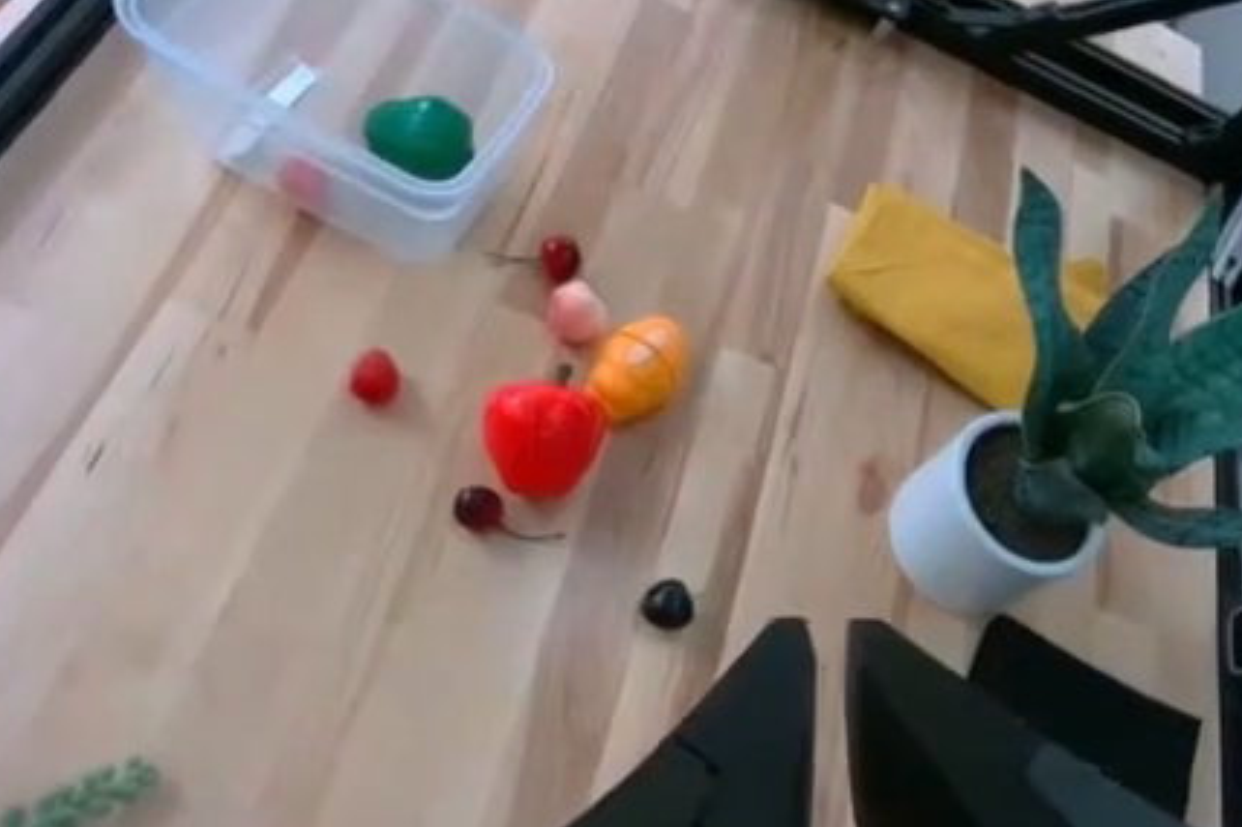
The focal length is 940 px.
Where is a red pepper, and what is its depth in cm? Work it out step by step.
Location: (541, 419)
Opposite edges: (492, 454), (605, 417)
Apparent size = √((605 - 492)² + (454 - 417)²) = 119 px
Real size ≈ 5.6 cm
Distance = focal length · real size / apparent size = 940 · 5.6 / 119 = 44.2 cm
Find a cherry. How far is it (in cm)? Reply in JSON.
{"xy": [477, 500], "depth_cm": 44.5}
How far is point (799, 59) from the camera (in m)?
0.674
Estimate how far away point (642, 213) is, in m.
0.568
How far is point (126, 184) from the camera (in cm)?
46.1
